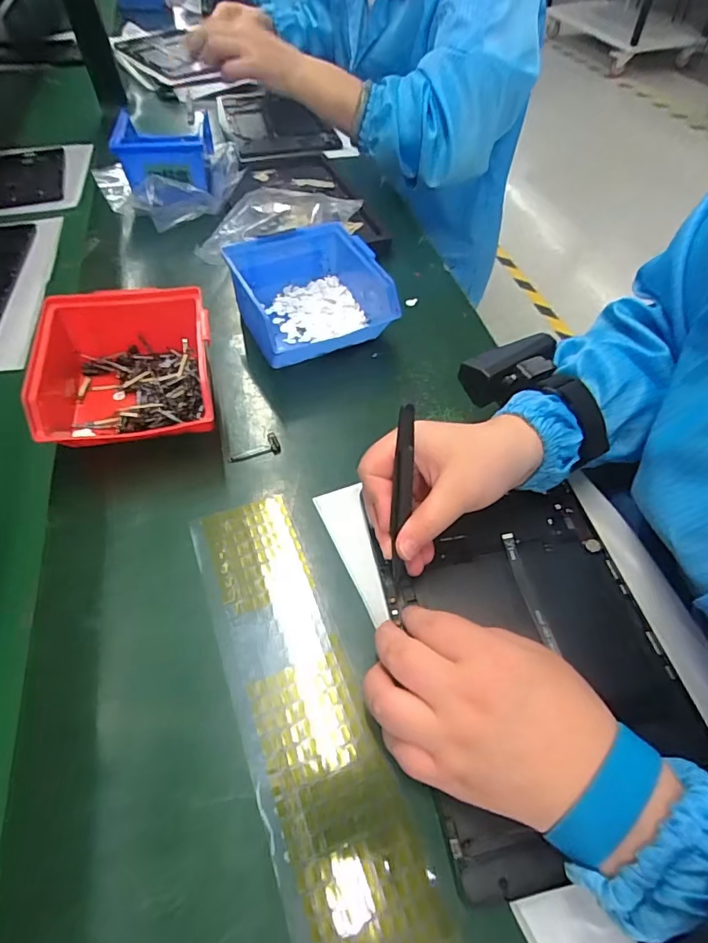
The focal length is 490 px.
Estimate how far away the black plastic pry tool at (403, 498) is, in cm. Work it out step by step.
Opposite edges: (408, 403), (397, 591)
Physical size across the line of sight ≈ 11.7 cm
Size in pixels = √((408 − 397)² + (591 − 403)²) = 188 px
Depth = focal length × physical size / size in pixels = 490 × 11.7 / 188 = 30.5 cm
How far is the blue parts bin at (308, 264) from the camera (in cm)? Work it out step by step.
Opposite edges: (242, 321), (391, 278)
Physical size across the line of sight ≈ 14.5 cm
Size in pixels = √((391 − 242)² + (321 − 278)²) = 155 px
Depth = focal length × physical size / size in pixels = 490 × 14.5 / 155 = 45.8 cm
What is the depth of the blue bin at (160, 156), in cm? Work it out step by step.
Opposite edges: (109, 149), (212, 149)
Physical size across the line of sight ≈ 13.0 cm
Size in pixels = 212 − 109 = 103 px
Depth = focal length × physical size / size in pixels = 490 × 13.0 / 103 = 61.8 cm
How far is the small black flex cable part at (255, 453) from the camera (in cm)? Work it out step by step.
Opposite edges: (228, 458), (281, 448)
Physical size across the line of sight ≈ 4.3 cm
Size in pixels = √((281 − 228)² + (458 − 448)²) = 54 px
Depth = focal length × physical size / size in pixels = 490 × 4.3 / 54 = 39.0 cm
